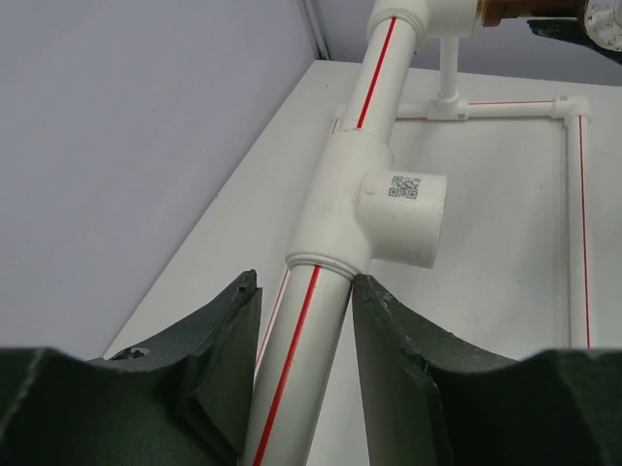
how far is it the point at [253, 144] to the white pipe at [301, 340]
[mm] 620 millimetres
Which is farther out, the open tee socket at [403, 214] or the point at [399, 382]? the open tee socket at [403, 214]
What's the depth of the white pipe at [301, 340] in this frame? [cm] 12.1 centimetres
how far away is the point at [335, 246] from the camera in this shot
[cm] 12.9 centimetres
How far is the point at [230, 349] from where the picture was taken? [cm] 8.7 centimetres
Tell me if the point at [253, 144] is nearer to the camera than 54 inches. yes
